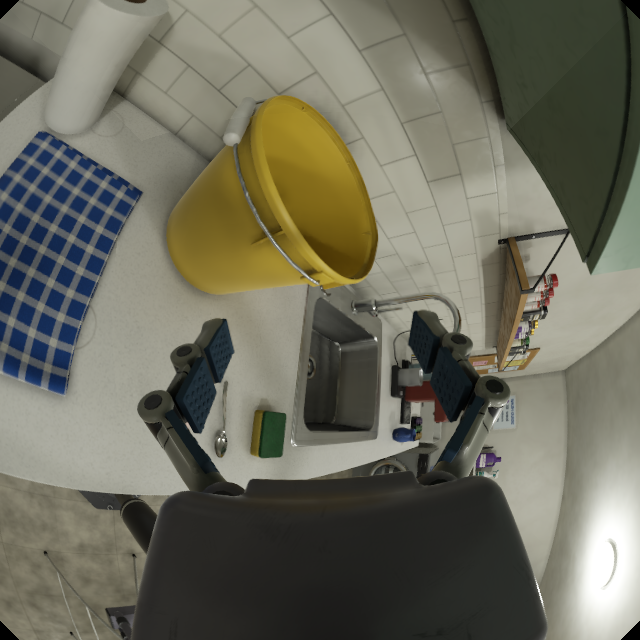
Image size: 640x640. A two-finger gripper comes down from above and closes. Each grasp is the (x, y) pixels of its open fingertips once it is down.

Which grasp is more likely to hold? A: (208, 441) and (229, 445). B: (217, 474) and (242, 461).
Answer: A

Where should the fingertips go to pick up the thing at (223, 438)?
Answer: [[208, 439], [230, 444]]

